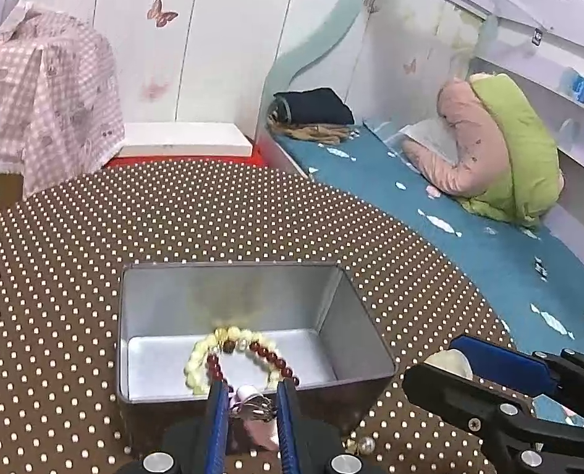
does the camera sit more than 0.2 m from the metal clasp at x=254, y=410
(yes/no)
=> No.
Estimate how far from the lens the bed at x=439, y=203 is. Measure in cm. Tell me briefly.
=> Along the camera's viewing axis, the bed at x=439, y=203 is 141.0 cm out.
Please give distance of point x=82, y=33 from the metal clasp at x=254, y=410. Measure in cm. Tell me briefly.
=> From point x=82, y=33 to the metal clasp at x=254, y=410 it is 135.6 cm.
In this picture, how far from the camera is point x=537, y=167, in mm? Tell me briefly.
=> The estimated depth of point x=537, y=167 from the camera is 1321 mm.
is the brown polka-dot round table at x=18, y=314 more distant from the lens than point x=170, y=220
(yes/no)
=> No.
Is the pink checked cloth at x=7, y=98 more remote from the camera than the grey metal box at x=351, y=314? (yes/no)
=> Yes.
